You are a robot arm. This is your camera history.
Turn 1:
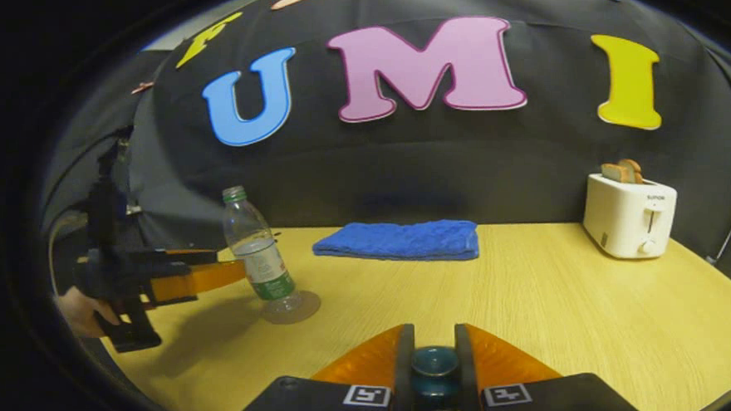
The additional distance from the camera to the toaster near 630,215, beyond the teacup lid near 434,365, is 0.118 metres.
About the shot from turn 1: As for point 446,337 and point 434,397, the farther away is point 446,337.
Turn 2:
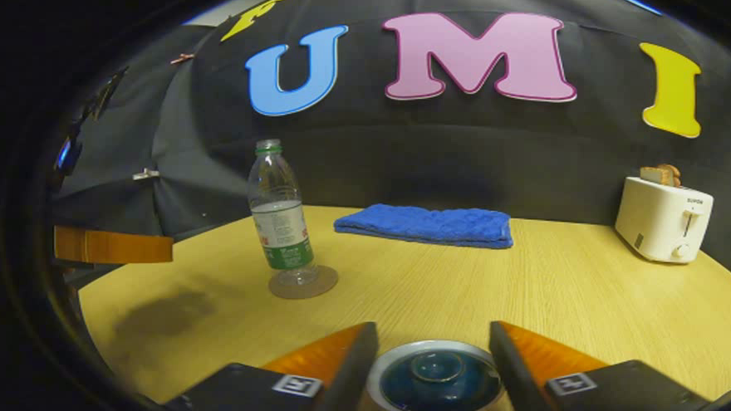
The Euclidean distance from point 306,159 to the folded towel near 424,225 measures 0.376 metres.
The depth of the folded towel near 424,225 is 0.440 metres.
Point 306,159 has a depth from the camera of 0.635 metres.
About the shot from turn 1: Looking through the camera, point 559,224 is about 0.425 metres away.
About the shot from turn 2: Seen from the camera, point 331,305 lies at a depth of 0.255 metres.
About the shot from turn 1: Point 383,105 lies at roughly 0.441 metres from the camera.
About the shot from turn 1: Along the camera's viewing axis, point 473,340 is 0.101 metres out.
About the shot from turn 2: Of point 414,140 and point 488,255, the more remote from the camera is point 414,140.
